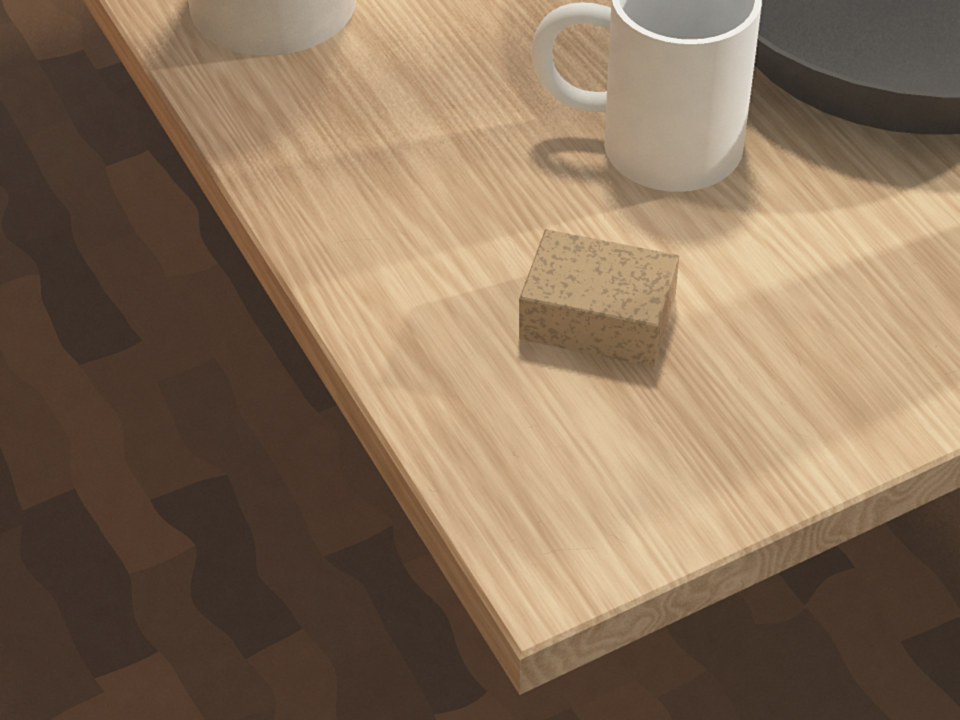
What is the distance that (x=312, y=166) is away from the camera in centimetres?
92.9

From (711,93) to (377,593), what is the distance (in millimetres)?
878

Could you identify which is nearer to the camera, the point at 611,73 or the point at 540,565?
the point at 540,565

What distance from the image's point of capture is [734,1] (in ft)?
2.932

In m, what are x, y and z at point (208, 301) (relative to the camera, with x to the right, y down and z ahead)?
(-0.268, -0.058, 1.892)

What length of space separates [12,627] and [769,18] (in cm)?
94.6

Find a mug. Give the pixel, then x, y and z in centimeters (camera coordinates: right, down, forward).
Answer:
[665,85], at (8.4, -12.4, 86.6)

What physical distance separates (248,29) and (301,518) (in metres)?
0.808

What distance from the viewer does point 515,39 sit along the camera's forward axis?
3.247ft

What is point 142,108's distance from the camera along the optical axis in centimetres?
208.1

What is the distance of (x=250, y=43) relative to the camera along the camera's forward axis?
0.979 m

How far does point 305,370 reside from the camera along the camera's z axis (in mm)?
1832

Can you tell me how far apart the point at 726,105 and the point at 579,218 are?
0.283 ft

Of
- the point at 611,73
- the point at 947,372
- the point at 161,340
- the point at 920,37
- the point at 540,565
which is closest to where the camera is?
the point at 540,565

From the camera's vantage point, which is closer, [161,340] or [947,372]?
[947,372]

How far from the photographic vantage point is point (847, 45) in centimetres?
97.7

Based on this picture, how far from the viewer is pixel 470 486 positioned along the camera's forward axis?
2.625 ft

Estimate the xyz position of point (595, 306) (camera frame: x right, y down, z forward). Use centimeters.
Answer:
(5.0, -2.3, 82.8)
